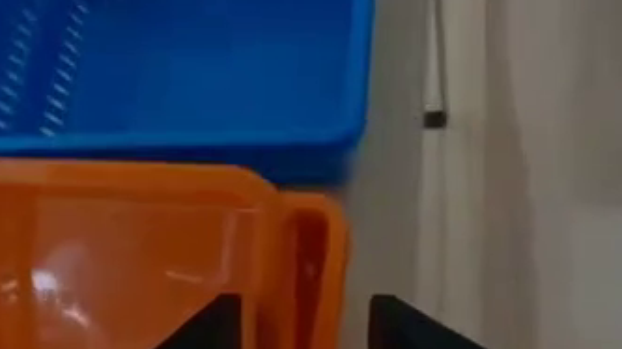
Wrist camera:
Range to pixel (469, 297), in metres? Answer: The depth is 0.343 metres.
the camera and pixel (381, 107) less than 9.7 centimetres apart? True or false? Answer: false
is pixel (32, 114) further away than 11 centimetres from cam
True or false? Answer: true
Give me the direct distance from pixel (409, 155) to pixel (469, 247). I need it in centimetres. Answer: It's about 14.9 centimetres.
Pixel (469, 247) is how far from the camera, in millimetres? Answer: About 354 millimetres.
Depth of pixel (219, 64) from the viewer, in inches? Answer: About 9.7 inches.
